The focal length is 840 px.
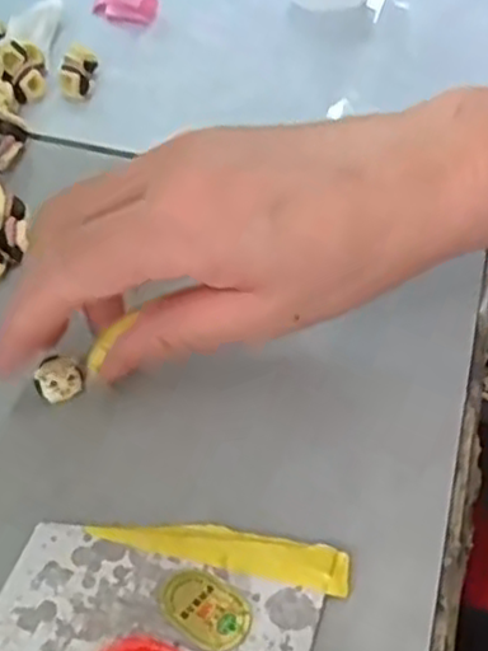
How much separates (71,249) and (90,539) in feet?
0.28

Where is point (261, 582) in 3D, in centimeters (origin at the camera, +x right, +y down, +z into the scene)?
(0.5, 7.5, 24.1)

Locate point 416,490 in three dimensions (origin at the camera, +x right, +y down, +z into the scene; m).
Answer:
(0.055, 0.053, 0.268)

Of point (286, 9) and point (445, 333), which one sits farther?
point (286, 9)

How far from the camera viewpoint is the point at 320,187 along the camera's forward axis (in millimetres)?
245

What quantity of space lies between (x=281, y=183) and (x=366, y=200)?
0.03 meters

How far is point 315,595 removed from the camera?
239 mm

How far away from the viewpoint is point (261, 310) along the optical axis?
25.6 cm

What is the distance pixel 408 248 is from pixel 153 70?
0.24 m

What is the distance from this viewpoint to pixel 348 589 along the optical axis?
0.24m

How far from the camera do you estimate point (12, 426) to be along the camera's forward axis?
27.8 centimetres

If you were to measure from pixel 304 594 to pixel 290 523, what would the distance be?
1.06 inches

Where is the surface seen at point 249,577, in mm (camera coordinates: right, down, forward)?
(2, 74, 242)

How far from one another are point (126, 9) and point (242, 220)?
27.3 cm

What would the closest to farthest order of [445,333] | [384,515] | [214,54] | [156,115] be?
[384,515]
[445,333]
[156,115]
[214,54]

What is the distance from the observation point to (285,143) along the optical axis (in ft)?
0.84

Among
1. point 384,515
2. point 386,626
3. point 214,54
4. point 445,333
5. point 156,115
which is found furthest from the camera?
point 214,54

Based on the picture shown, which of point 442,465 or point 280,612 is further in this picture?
point 442,465

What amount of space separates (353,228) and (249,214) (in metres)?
0.03

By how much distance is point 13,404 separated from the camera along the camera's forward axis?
0.28m

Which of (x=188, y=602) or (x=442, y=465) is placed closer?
(x=188, y=602)

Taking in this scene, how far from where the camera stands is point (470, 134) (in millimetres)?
255

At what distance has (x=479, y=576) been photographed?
77.6 cm
